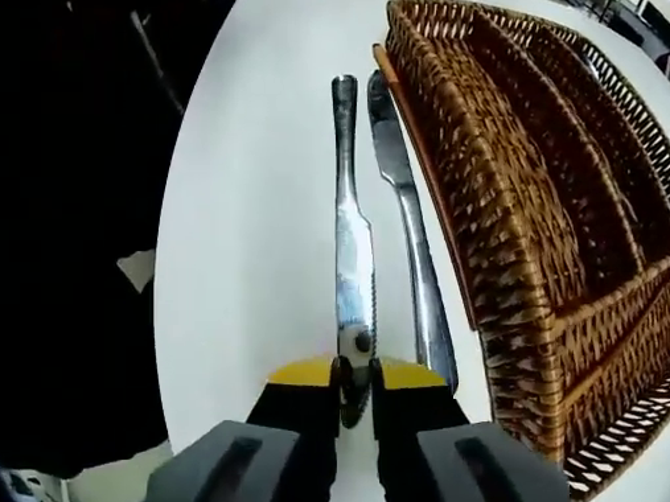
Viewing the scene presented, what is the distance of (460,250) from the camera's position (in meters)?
0.135

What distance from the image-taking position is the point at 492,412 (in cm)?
11.1

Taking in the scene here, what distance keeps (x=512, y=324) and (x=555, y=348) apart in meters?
0.024

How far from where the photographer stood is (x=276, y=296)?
0.142 meters

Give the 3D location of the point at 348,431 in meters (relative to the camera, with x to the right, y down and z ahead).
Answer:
(0.005, 0.089, 0.117)

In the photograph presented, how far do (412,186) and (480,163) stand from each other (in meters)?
0.052

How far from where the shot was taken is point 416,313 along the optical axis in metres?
0.132

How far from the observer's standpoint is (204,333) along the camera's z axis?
139 mm

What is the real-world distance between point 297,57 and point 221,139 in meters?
0.108

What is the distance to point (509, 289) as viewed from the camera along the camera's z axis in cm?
9.6

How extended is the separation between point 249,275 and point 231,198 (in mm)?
51

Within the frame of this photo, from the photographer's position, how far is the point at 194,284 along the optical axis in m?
0.148

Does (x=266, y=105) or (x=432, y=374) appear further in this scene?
(x=266, y=105)

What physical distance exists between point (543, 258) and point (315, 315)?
5.17 inches

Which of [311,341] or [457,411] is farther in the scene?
[311,341]

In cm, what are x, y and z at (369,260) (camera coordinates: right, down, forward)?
(1.8, 0.5, 14.3)

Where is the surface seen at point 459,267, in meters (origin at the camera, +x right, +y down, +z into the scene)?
(0.064, 0.009, 0.135)

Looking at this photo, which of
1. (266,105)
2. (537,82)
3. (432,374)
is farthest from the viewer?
(266,105)

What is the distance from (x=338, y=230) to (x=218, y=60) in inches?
9.26

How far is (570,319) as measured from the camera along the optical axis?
76 mm

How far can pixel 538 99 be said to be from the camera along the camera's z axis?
13.1 cm

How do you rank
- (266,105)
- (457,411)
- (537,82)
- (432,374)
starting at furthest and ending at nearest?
1. (266,105)
2. (537,82)
3. (432,374)
4. (457,411)
